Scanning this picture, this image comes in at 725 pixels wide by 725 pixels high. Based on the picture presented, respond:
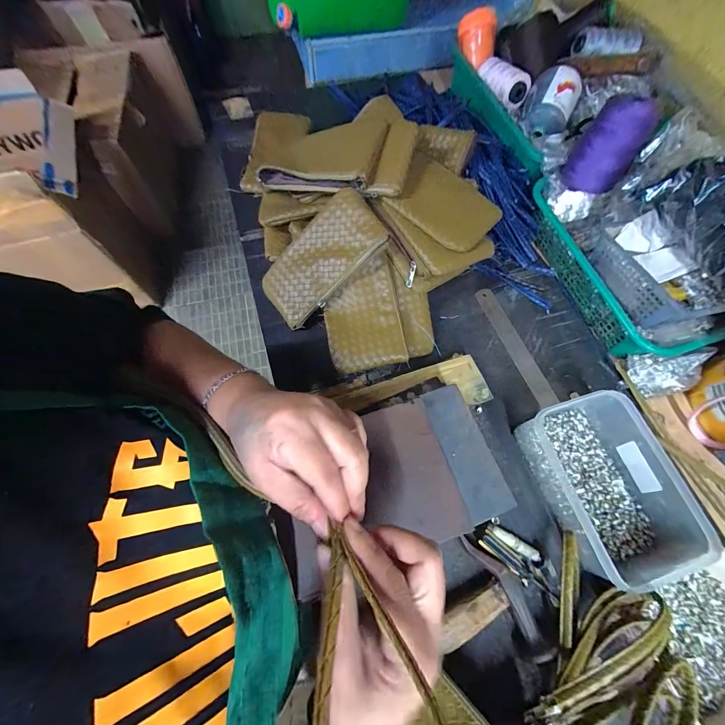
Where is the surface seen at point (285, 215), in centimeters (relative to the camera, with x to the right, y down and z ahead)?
(-12.4, -23.6, 51.1)

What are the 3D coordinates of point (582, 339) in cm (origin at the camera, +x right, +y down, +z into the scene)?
(34.8, -3.7, 50.2)

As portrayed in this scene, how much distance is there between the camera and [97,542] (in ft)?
0.52

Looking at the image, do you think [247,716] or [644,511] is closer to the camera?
[247,716]

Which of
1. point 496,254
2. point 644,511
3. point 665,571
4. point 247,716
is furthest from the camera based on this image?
point 496,254

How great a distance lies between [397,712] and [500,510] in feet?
0.68

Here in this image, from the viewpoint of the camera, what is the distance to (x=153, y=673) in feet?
0.51

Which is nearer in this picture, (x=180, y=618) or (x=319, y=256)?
(x=180, y=618)

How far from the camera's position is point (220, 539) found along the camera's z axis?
180 mm

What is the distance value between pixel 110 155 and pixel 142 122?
24.1 cm

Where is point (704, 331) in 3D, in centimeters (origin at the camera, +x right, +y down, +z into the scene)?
(47.8, -4.3, 44.3)

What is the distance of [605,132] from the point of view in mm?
461

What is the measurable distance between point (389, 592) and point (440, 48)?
1225mm

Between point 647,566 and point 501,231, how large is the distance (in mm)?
497

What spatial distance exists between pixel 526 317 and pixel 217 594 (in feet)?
1.73

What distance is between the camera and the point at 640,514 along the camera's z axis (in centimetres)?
39.9

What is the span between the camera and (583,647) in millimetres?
307

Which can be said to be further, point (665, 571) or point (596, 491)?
point (596, 491)

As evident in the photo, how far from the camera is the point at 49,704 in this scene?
12.6 centimetres

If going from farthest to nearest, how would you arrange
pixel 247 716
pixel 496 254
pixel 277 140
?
pixel 277 140 → pixel 496 254 → pixel 247 716

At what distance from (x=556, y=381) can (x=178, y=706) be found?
52.1cm

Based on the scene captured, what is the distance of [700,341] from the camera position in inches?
16.96

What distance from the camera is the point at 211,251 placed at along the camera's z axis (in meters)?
1.53
